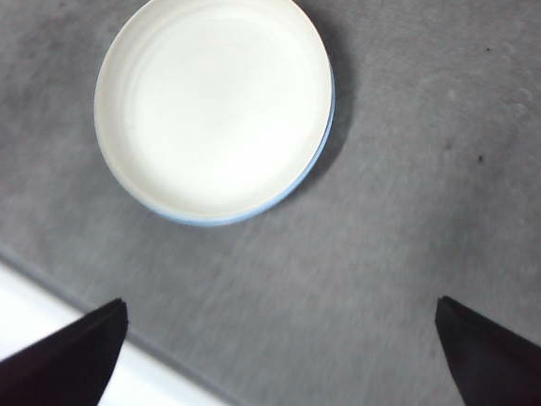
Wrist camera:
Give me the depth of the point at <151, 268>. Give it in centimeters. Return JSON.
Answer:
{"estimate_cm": 37.1}
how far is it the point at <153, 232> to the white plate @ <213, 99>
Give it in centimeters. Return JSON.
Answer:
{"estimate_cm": 12.9}
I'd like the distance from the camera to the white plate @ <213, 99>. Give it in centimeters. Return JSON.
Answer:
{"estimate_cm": 37.2}
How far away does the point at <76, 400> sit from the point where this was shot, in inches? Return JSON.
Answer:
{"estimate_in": 3.9}
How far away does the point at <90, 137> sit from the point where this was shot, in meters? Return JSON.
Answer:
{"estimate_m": 0.414}
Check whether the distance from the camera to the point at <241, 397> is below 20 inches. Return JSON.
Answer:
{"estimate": true}
